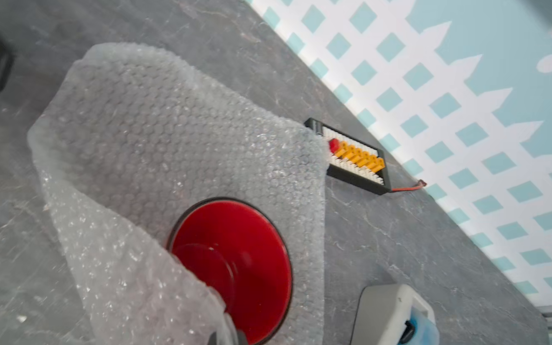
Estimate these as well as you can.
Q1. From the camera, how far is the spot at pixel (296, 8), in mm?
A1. 512 mm

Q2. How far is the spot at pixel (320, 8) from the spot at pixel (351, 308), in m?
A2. 0.429 m

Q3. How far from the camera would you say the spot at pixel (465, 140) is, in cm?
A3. 52.4 cm

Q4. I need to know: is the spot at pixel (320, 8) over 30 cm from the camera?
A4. yes

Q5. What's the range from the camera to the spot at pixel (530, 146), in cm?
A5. 49.5 cm

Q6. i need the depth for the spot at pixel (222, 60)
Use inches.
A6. 15.5 in

